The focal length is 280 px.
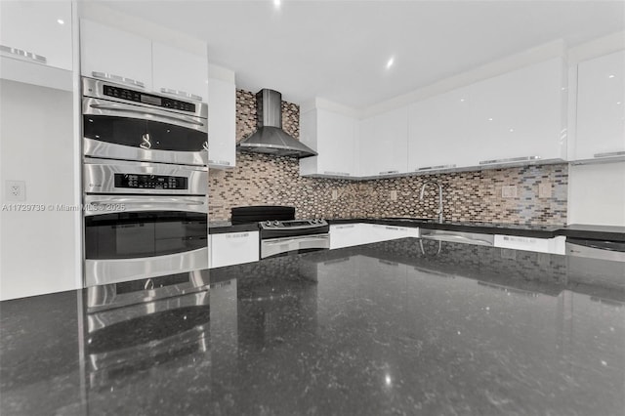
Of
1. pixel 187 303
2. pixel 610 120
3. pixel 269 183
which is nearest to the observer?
pixel 187 303

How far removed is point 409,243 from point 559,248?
5.80ft

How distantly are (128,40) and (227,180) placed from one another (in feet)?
4.84

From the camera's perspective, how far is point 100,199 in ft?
6.01

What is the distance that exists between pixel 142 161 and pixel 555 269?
2348 mm

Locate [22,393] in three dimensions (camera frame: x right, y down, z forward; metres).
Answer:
(-0.30, 0.19, 0.28)

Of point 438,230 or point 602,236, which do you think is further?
point 438,230

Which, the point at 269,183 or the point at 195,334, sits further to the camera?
the point at 269,183

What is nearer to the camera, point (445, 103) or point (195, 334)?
point (195, 334)

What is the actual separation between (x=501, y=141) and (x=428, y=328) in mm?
2790

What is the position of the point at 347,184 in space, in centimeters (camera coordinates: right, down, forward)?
(54, -37, 428)

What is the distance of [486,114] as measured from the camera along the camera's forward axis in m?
2.68

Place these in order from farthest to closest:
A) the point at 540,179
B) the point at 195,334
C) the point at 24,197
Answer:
the point at 540,179
the point at 24,197
the point at 195,334

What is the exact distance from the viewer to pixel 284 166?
3.62m

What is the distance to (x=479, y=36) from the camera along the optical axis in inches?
87.7

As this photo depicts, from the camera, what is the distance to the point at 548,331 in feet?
1.43

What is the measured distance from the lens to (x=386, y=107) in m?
3.64

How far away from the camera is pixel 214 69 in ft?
8.82

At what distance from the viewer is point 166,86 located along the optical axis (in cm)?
213

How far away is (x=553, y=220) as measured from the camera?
261cm

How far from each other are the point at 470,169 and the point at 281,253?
2195mm

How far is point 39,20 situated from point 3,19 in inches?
5.9

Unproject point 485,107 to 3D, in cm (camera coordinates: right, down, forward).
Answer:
(169, -98, 268)
